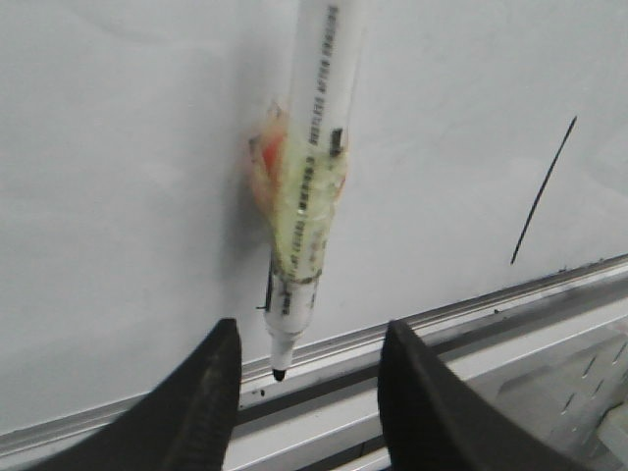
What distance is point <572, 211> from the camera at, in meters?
Close to 0.233 m.
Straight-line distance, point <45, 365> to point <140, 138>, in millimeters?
About 74 mm apart.
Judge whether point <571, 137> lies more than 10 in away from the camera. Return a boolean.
false
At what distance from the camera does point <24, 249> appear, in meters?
Its depth is about 0.120 m.
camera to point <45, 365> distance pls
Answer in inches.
I'd estimate 5.5 in.
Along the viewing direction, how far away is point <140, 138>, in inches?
4.7 in from the camera.
